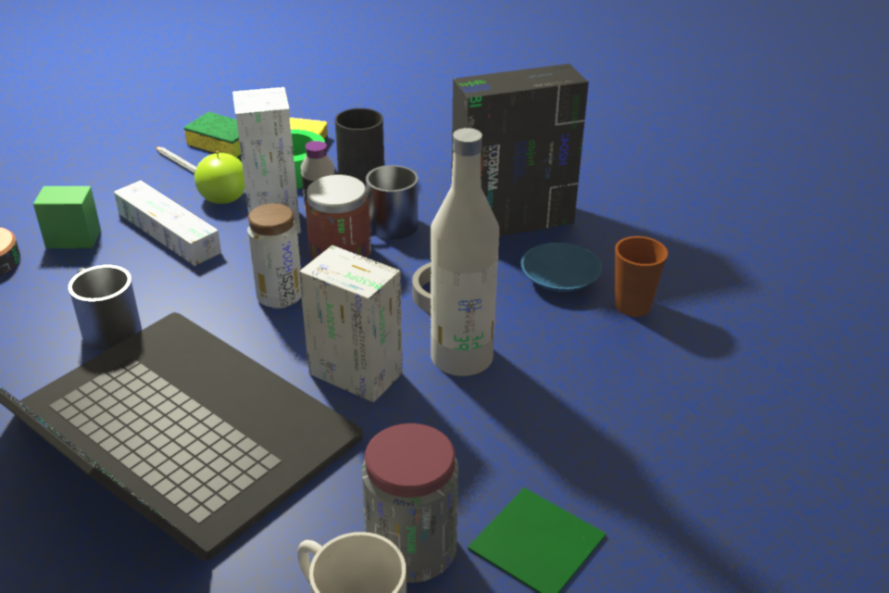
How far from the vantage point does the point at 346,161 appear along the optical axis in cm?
152.6

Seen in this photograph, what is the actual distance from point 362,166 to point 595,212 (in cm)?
36.1

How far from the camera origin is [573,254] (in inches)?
54.16

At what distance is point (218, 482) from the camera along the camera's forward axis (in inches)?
40.77

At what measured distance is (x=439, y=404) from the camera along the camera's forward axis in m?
1.152

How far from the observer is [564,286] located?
1.331 meters

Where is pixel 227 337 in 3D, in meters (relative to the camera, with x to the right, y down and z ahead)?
(-0.271, 0.052, 1.246)

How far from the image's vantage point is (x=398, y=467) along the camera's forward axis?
89.1 cm

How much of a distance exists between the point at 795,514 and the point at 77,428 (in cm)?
77.3

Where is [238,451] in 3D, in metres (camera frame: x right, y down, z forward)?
(-0.221, 0.167, 1.071)

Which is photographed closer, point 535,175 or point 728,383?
point 728,383

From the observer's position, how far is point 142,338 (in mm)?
1224

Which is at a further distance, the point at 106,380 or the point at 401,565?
the point at 106,380

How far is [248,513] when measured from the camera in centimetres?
100.3

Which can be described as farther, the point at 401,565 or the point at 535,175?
the point at 535,175

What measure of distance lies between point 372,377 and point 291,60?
984 millimetres

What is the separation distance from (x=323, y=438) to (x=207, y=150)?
0.715 meters
